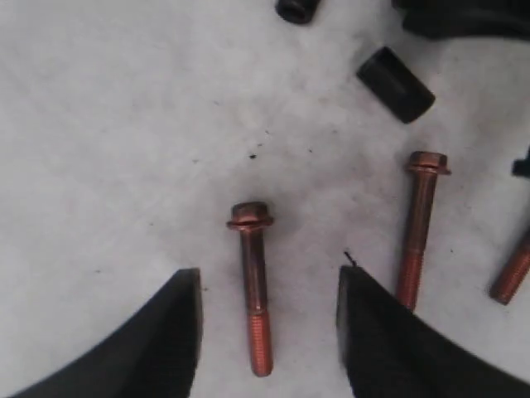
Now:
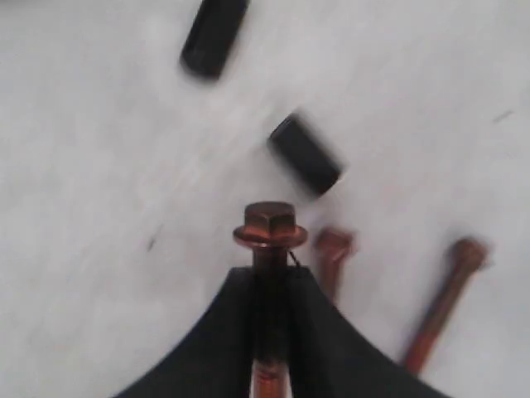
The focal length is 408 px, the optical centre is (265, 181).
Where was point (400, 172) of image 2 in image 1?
out of view
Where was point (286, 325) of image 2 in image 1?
on the gripper
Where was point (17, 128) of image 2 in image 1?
out of view
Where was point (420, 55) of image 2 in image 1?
out of view
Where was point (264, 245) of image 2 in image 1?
moved
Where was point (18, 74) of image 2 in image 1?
out of view
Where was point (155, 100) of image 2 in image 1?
out of view
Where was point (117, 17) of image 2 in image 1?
out of view
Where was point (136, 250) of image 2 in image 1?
[280, 37]
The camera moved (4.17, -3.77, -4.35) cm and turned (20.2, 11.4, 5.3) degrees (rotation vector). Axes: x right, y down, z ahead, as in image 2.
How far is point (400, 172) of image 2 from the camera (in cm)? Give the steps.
In image 1: out of view, so can't triangulate
Depth ~ 34.2 cm
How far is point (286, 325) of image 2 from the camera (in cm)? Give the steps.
In image 1: it moves with the camera, so can't triangulate
Depth ~ 10.7 cm
